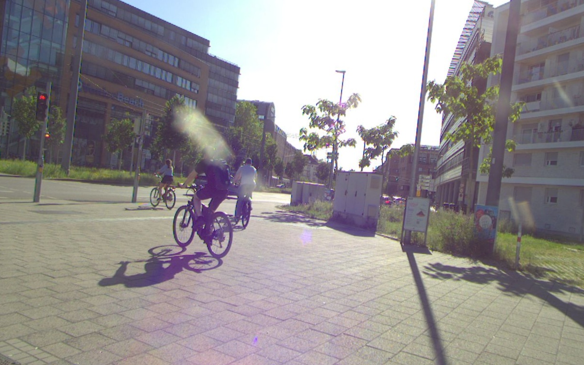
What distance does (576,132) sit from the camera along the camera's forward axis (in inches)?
1479

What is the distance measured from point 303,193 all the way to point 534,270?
17483 mm

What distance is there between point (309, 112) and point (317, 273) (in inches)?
682

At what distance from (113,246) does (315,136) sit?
1761 centimetres

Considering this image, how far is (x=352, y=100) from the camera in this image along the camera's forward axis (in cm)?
2394

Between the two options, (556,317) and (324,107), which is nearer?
(556,317)

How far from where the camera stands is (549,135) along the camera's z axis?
133 ft

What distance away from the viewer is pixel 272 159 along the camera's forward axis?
191 ft

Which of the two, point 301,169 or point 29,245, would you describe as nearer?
point 29,245

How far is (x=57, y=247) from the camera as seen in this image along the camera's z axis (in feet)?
24.3

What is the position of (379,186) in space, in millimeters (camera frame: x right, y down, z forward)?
(3078, 144, 16423)

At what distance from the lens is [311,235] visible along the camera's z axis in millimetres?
12577

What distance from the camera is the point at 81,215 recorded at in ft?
39.9

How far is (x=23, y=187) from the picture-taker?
64.4 feet

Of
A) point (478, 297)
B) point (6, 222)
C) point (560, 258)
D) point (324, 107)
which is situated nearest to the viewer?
point (478, 297)

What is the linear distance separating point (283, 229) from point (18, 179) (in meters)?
16.6

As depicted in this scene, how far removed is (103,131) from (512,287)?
257ft

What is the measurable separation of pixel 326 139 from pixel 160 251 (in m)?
16.9

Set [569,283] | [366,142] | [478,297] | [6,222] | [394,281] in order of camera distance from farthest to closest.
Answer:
1. [366,142]
2. [6,222]
3. [569,283]
4. [394,281]
5. [478,297]

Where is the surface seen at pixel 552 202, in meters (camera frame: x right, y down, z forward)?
(22.92, 1.65, 40.79)

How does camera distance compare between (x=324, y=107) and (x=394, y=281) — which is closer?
(x=394, y=281)

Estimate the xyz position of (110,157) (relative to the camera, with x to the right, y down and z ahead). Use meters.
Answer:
(-29.81, -3.95, 79.40)

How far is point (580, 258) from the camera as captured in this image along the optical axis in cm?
1455
